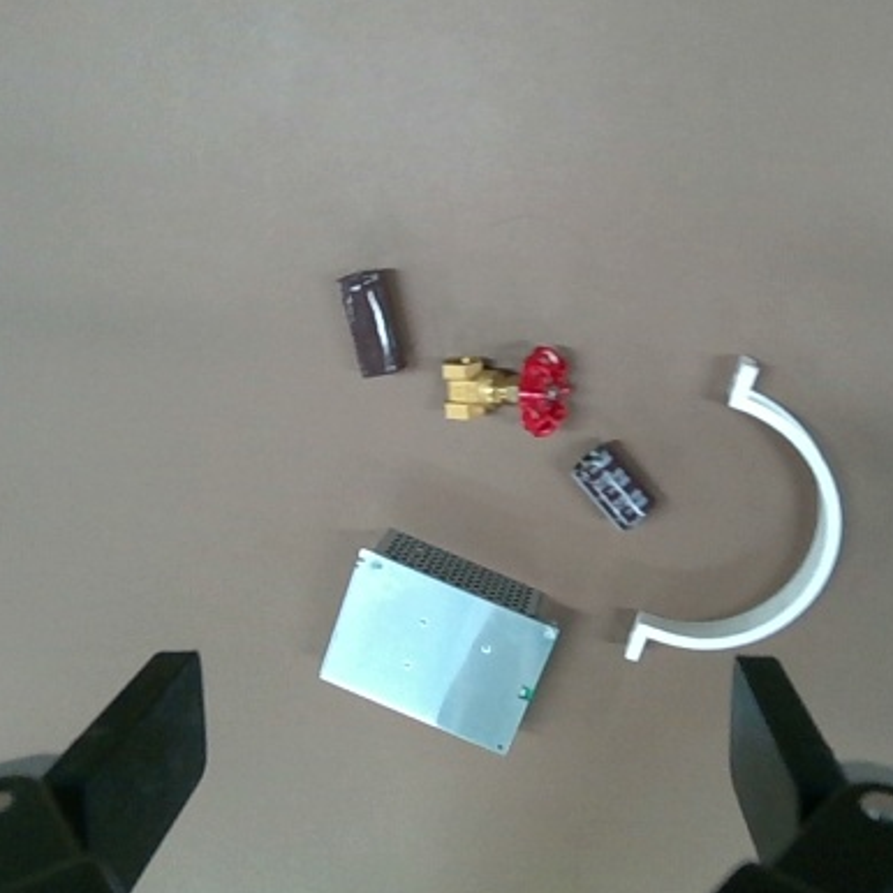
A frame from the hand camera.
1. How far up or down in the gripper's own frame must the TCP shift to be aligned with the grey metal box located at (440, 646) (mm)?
The gripper should go 145 millimeters down.
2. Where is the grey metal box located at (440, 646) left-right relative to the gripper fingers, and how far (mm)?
41 millimeters left, roughly.
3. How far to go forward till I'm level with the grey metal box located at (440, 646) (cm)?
Roughly 37.8 centimeters.
